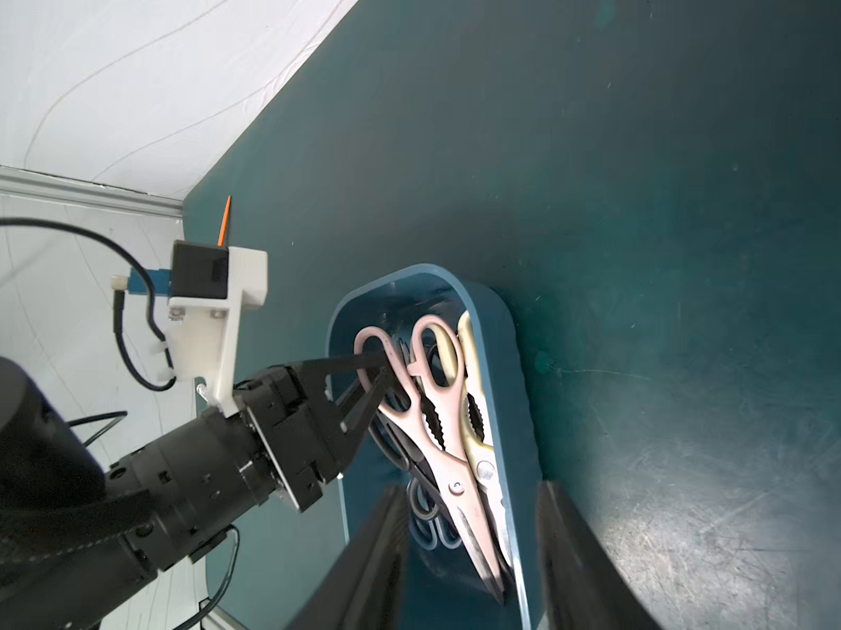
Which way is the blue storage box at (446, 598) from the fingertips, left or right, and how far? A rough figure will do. 1cm to the left
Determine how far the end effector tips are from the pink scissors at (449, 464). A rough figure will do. 17cm
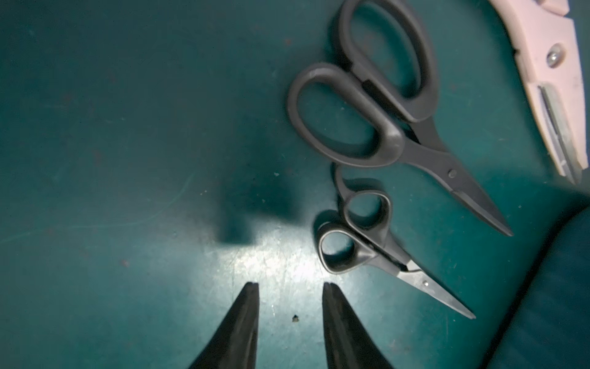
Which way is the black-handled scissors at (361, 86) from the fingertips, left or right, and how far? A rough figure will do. 3cm to the right
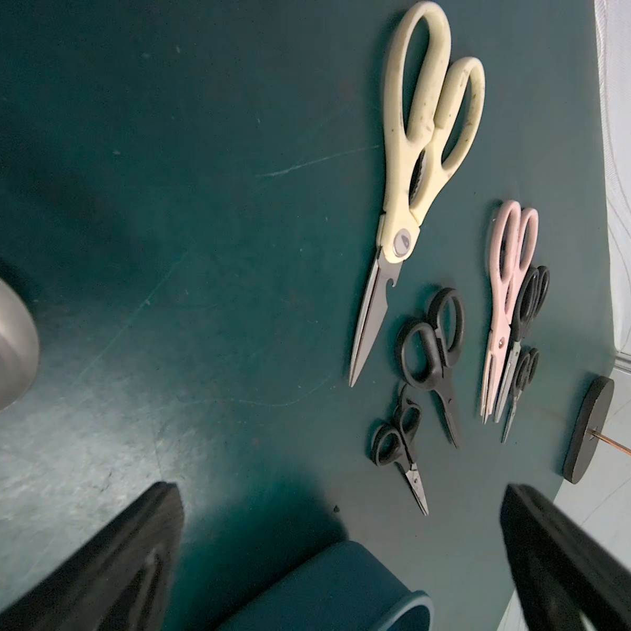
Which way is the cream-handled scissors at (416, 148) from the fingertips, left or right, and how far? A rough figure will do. 4cm to the right
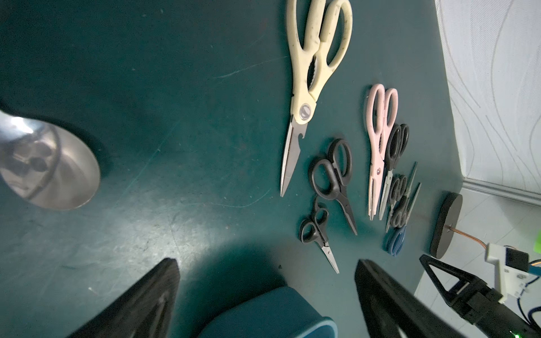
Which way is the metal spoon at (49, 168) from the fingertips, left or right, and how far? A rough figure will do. 11cm to the left
